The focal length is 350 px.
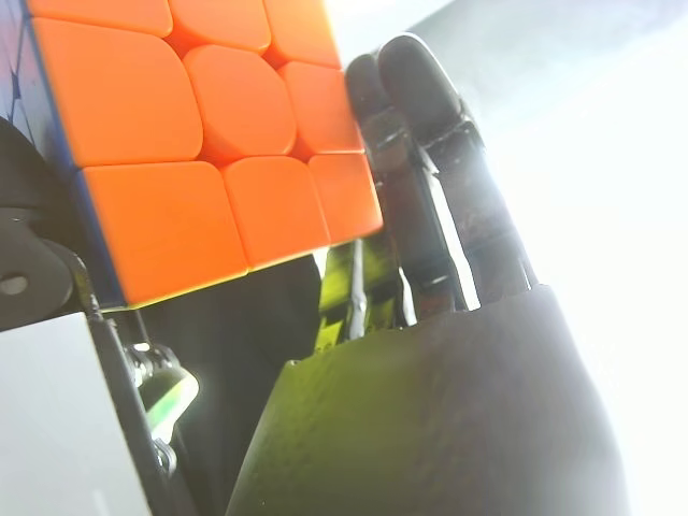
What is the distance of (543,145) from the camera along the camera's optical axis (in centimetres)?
33.7

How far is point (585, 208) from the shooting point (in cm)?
32.5

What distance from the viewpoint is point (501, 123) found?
352mm

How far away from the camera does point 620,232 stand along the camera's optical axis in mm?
314

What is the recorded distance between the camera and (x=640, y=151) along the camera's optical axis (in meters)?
0.303

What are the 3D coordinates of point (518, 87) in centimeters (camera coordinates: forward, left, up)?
(34.2, -14.6, 18.2)

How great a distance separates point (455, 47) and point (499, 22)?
46 mm

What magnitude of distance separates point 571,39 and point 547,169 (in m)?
0.117

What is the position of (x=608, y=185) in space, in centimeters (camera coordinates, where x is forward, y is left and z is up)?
(31.5, -21.6, 8.0)

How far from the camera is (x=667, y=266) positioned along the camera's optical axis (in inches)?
11.85

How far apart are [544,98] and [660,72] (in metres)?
0.090

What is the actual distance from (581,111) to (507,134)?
0.064 meters

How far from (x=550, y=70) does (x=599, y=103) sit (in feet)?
0.178

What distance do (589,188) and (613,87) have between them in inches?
3.47

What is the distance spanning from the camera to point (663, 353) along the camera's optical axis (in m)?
0.306

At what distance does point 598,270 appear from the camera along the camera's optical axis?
325 millimetres

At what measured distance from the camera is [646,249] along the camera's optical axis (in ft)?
1.006

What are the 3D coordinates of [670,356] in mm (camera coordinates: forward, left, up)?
(304, -263, -71)
